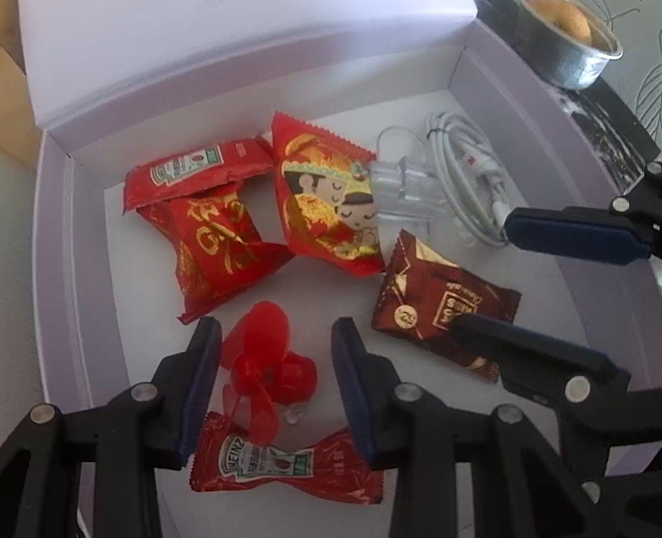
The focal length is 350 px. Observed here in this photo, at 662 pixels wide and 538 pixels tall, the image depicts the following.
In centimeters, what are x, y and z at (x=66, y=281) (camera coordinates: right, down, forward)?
(-9.6, 0.7, 10.2)

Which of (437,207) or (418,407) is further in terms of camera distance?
(437,207)

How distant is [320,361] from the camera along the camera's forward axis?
13.9cm

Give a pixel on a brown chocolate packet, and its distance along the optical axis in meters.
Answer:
[438, 304], 0.136 meters

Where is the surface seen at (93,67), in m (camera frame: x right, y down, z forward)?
(-0.095, -0.082, 0.101)

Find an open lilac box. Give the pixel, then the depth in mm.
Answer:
(53,264), 96 mm

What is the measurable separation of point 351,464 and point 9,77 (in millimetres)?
217

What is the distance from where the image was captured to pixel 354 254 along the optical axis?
0.435ft

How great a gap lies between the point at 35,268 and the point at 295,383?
98mm

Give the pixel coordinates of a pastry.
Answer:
(569, 31)

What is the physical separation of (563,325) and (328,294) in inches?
4.88

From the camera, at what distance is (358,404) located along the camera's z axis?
85 mm

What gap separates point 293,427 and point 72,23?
0.196m

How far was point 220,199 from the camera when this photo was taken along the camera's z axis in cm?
12.8

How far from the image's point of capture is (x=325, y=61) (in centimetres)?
14.0

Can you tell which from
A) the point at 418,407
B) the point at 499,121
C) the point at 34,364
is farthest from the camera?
the point at 499,121

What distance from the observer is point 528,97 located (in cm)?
13.7

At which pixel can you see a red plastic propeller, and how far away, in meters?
(267, 367), 0.112 meters

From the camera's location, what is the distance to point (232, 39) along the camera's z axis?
0.115m

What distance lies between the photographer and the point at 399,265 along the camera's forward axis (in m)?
0.139

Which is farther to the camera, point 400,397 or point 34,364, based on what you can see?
point 34,364

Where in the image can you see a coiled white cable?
(466, 173)
